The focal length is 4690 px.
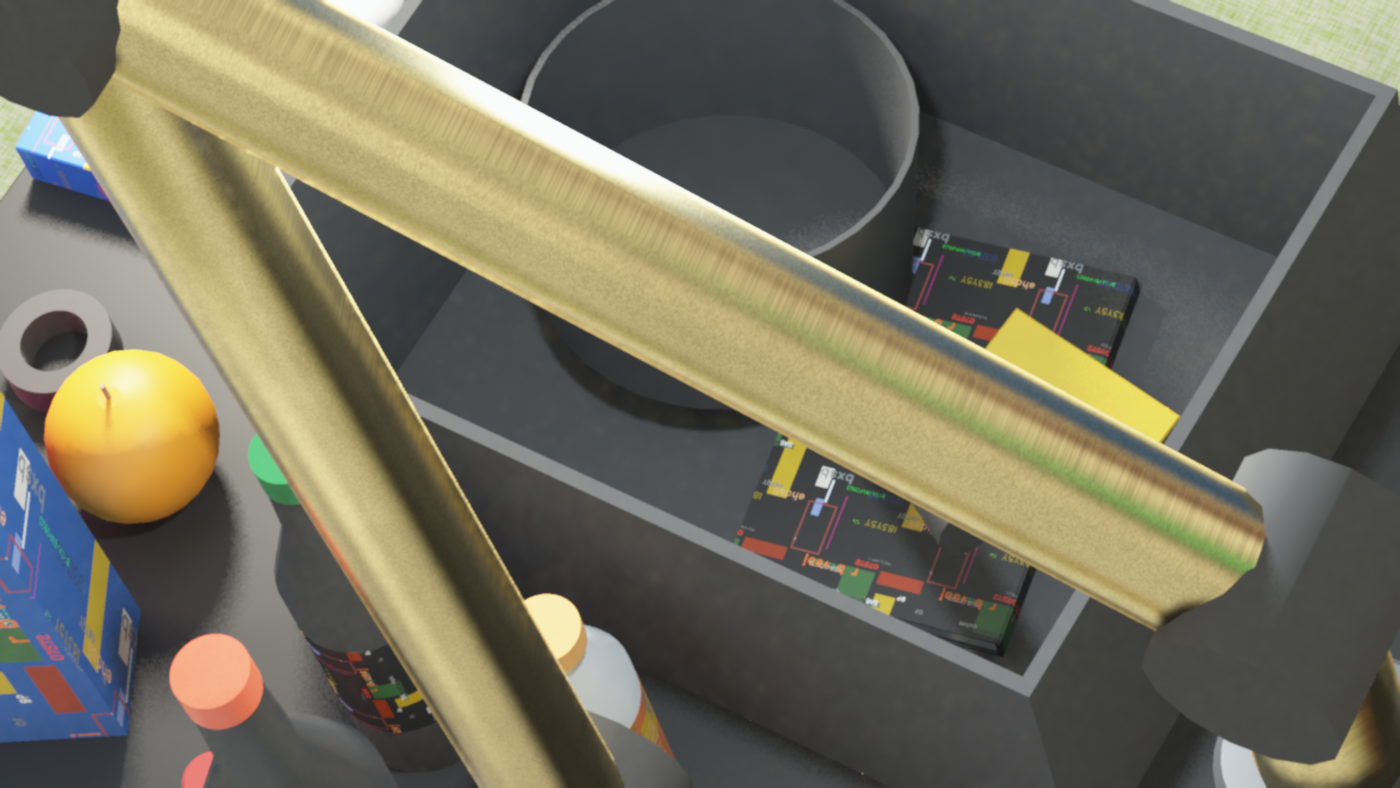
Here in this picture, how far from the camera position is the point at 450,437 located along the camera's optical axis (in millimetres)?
1883

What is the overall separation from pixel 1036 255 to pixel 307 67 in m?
0.799

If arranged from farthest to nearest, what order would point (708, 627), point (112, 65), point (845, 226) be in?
point (845, 226) → point (708, 627) → point (112, 65)

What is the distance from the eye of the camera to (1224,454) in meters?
1.859

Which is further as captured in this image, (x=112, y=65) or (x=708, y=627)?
(x=708, y=627)

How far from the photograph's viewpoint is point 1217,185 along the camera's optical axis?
2.011 m

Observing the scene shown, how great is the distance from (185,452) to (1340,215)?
20.34 inches

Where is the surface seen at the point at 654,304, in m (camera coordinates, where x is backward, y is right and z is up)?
(-1.303, -0.013, 0.025)

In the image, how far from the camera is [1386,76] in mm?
3199

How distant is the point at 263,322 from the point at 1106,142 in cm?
69.1

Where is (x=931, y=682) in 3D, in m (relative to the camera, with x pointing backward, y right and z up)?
(-1.814, 0.090, -0.112)

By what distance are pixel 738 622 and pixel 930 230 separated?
0.271m

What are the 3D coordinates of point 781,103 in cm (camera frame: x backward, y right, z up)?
(-209.0, 3.6, 13.0)

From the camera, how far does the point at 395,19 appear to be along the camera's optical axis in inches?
77.99

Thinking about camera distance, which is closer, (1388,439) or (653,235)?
(653,235)

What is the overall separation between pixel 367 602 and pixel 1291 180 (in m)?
0.552

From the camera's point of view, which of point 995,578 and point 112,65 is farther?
point 995,578

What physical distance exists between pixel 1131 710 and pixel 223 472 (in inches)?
17.57

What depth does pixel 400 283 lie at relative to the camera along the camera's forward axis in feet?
6.771

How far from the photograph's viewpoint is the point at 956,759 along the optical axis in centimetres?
187.4

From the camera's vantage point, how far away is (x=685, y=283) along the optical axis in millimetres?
1302

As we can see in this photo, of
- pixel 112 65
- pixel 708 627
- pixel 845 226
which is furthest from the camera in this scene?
pixel 845 226

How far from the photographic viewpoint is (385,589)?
1.563 m
